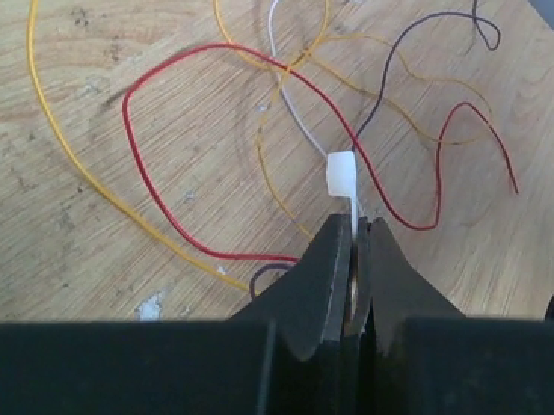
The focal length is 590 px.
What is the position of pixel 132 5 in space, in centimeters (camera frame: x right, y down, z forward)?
(-6.7, -9.5, 28.0)

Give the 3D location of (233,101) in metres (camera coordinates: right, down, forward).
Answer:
(-0.021, -0.052, 0.291)

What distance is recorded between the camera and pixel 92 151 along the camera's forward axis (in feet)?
0.783

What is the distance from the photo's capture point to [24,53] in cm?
24.0

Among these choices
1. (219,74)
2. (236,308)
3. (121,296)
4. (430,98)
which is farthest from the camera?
(430,98)

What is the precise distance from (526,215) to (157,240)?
0.278 metres

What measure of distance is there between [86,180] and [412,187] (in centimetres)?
18.7

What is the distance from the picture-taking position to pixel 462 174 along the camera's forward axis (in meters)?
0.379

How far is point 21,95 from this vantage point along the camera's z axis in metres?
0.232

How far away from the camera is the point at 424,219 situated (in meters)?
0.337

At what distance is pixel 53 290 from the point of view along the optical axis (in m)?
0.210

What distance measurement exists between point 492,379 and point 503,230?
374 millimetres

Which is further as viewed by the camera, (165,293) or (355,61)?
(355,61)

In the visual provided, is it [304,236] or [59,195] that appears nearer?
[59,195]

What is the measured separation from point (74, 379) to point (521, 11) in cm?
62.2

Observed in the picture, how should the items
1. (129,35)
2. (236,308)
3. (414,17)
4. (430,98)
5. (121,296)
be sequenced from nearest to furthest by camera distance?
(121,296), (236,308), (129,35), (430,98), (414,17)

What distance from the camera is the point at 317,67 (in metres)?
0.339

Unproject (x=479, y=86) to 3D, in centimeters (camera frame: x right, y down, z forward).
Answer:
(15.8, -9.4, 44.1)

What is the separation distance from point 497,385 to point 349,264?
0.075 meters

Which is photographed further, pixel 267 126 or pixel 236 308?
pixel 267 126

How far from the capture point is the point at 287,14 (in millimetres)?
344

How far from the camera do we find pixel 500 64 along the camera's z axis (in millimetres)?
482

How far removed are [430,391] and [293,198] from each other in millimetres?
256
